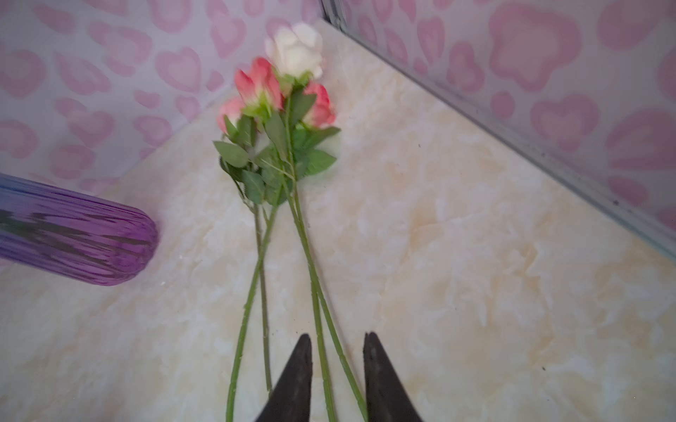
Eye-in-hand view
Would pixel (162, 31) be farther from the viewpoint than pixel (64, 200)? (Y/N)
Y
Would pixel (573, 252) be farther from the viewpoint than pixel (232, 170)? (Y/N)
N
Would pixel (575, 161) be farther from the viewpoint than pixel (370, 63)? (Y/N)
N
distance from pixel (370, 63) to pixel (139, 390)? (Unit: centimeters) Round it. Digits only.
50
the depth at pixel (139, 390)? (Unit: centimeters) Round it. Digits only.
27
